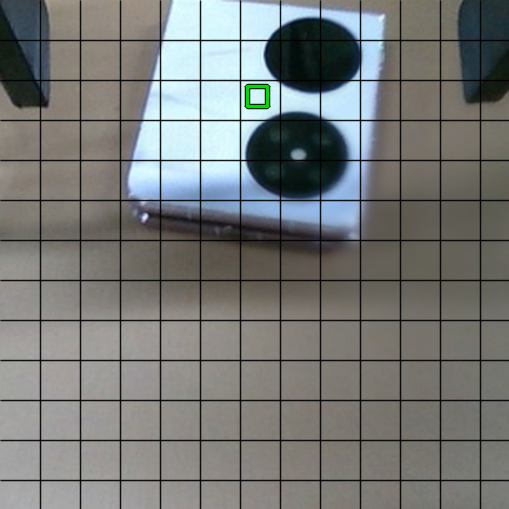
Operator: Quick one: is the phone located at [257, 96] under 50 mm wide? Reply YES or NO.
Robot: NO.
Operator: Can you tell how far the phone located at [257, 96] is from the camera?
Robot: Approx. 238 mm.
